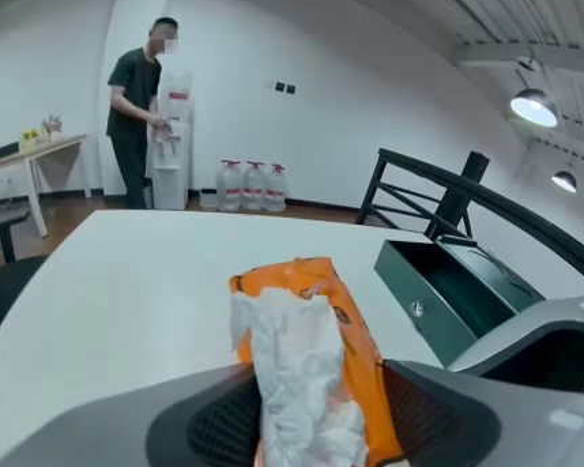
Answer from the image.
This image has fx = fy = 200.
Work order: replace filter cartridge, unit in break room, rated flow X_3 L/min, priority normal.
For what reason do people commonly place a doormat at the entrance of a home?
A doormat allows people to wipe dirt and moisture from their shoes before entering.
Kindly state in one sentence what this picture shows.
The picture shows a gripper at an orange package and white tissue over a white table, while a person stands at a water dispenser in the background.
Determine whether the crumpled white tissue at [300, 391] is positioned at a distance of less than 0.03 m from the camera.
No.
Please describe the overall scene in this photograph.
A white table occupies the foreground of a room with pale walls, and a gripper is positioned over an orange package with white tissue. An open dark green metal box rests on the table to the right. In the background, a person in dark clothing stands beside a water dispenser, near several large water bottles on the floor.
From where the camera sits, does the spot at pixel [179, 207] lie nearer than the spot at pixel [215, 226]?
No.
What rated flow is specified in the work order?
X_3 L/min
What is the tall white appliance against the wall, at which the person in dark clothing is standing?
A water dispenser
